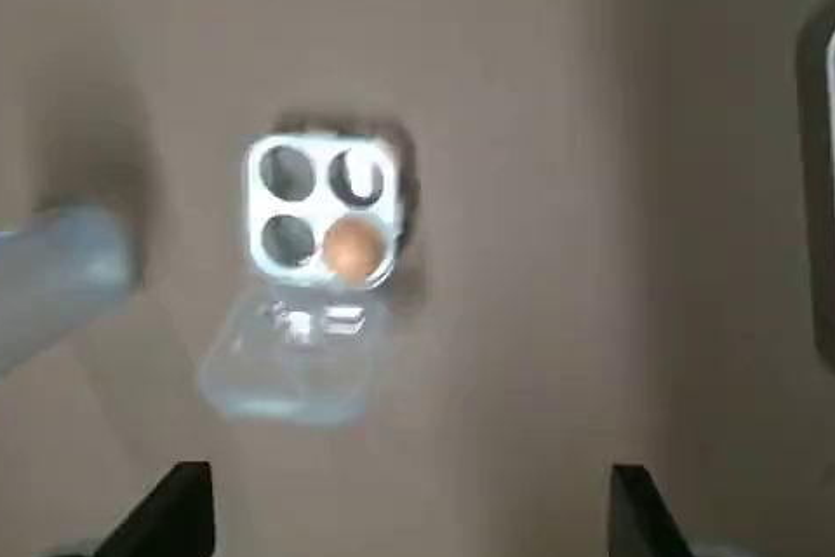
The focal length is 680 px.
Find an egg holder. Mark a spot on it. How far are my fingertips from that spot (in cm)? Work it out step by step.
Where the fingertips would meet: pixel (416, 474), depth ≈ 15.6 cm
Egg holder: pixel (307, 180), depth ≈ 47.1 cm
Ahead = object depth - fingertip depth = 47.1 - 15.6 = 31.5 cm
Right of the fingertips ≈ -9.3 cm
Down from the fingertips ≈ -10.3 cm
Straight-line distance = sqrt(ahead^2 + right^2 + down^2) = sqrt(31.5^2 + (-9.3)^2 + (-10.3)^2) = 34.4 cm
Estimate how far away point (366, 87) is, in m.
0.461
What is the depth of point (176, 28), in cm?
46.3
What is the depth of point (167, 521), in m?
0.119
